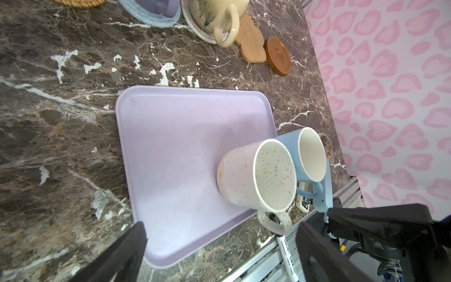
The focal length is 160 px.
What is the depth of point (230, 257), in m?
0.255
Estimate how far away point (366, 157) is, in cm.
60.0
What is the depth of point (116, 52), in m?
0.220
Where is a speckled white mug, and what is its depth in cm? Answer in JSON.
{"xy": [268, 176], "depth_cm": 26.3}
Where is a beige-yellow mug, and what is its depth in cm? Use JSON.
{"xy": [216, 15], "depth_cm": 25.9}
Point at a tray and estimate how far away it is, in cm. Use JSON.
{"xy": [180, 126], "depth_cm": 24.8}
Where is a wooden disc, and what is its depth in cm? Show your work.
Location: (277, 55)
Opposite edges: (268, 38), (286, 74)
Size in pixels = √((286 − 268)² + (74 − 38)²) = 40 px
Physical size ≈ 10.6 cm
Depth = focal length × physical size ÷ size in pixels = 160 × 10.6 ÷ 40 = 42.4 cm
